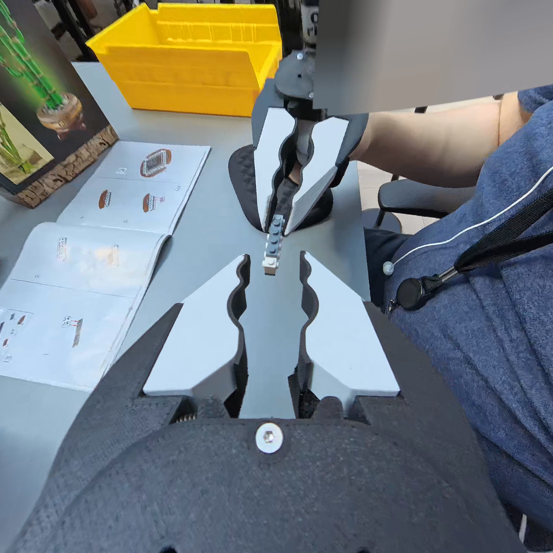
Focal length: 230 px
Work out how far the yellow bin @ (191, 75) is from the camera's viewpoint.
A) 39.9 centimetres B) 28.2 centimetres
A)

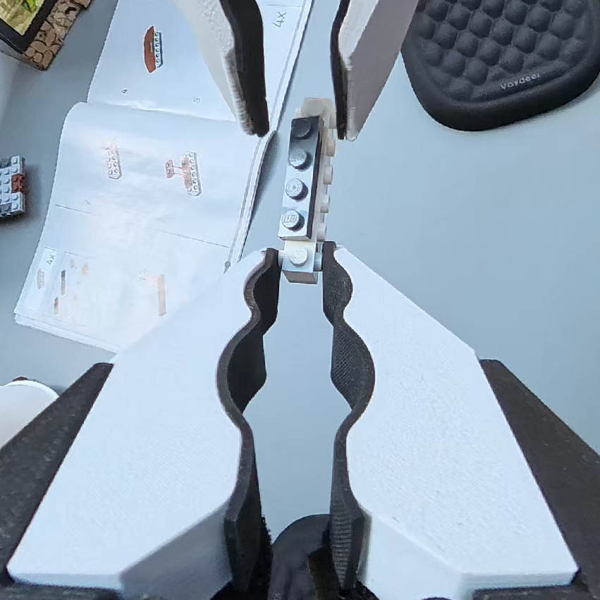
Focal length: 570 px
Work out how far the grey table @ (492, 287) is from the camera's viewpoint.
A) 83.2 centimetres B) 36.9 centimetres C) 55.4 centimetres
B)

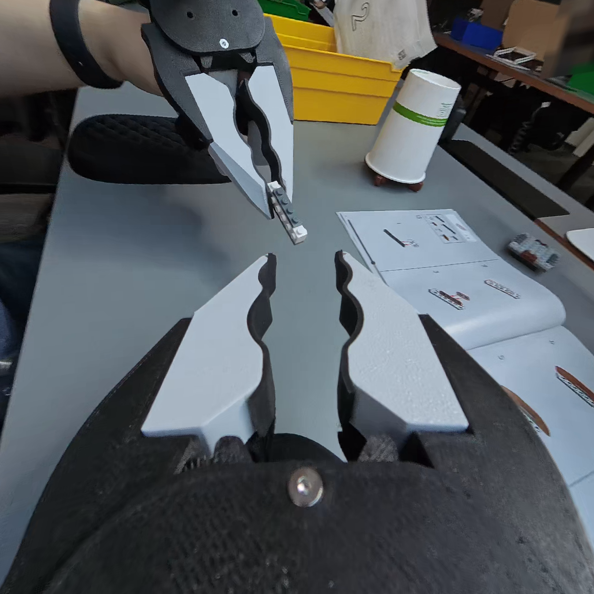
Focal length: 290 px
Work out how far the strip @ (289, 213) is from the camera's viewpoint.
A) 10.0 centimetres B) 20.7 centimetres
B)

